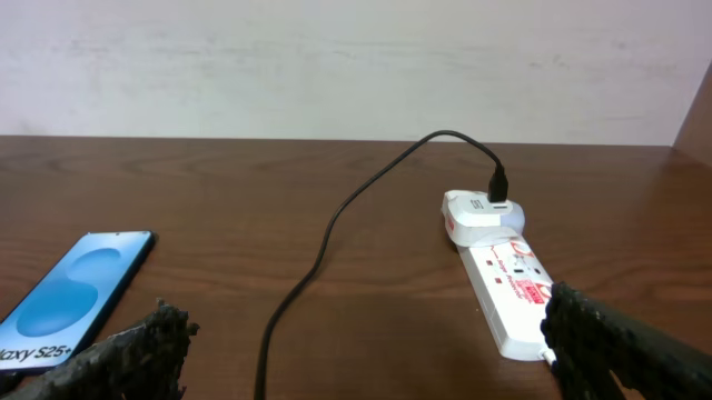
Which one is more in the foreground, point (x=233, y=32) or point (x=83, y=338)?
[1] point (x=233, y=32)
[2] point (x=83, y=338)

2

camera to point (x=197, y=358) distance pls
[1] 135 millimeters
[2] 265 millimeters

2

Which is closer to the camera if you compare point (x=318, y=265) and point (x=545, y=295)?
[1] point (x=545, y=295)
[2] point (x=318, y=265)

1

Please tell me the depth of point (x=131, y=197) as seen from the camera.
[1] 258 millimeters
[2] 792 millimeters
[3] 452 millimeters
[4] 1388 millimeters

3

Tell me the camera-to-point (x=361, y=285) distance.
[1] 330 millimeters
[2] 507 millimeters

1

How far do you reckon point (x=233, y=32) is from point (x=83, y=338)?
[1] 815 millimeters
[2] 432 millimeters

2

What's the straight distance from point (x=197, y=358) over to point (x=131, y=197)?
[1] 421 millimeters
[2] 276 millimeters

2

